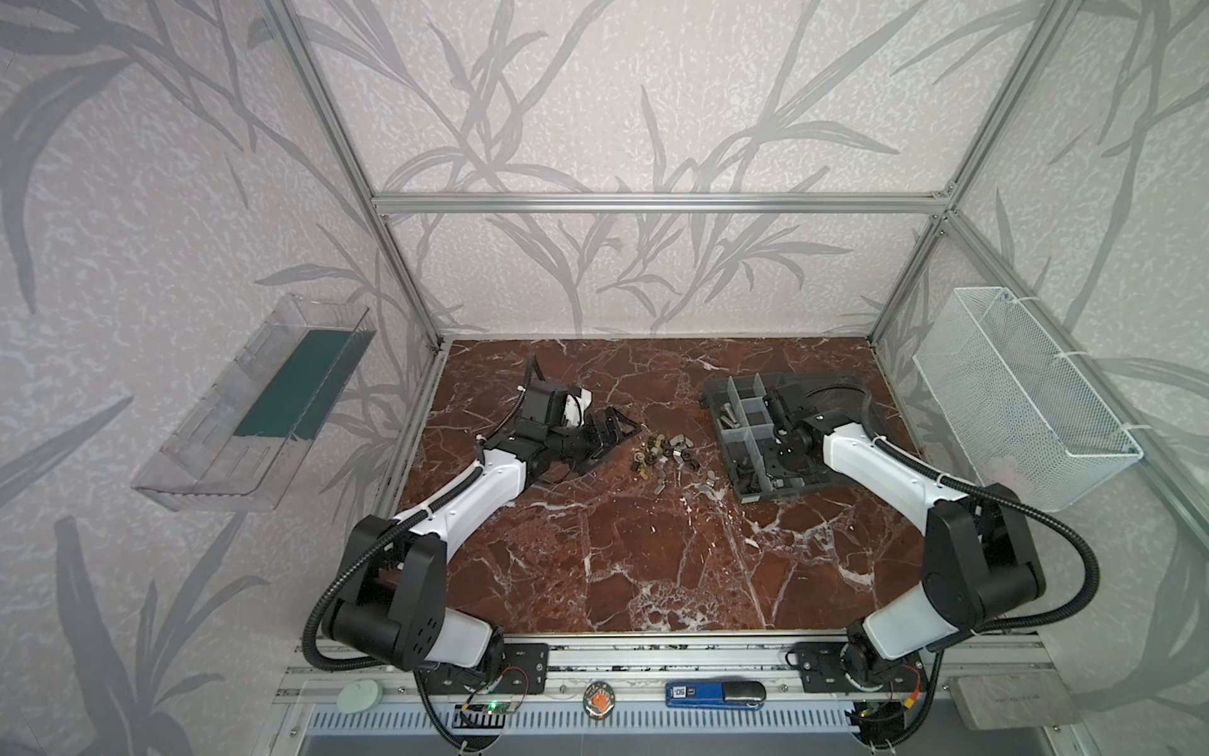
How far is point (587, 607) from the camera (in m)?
0.817
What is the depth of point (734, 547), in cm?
88.4
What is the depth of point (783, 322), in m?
1.263
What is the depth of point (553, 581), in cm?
84.5
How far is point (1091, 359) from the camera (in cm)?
69.1
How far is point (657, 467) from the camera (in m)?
0.996
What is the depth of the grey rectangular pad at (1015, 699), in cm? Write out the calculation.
Edges: (959, 703), (1071, 695)
Real size ≈ 17.5 cm
Apparent size = √((1071 - 959)² + (703 - 695)²) = 112 px
Focal length ≈ 460 px
Distance = focal length · real size / apparent size = 460 · 17.5 / 112 = 71.9 cm
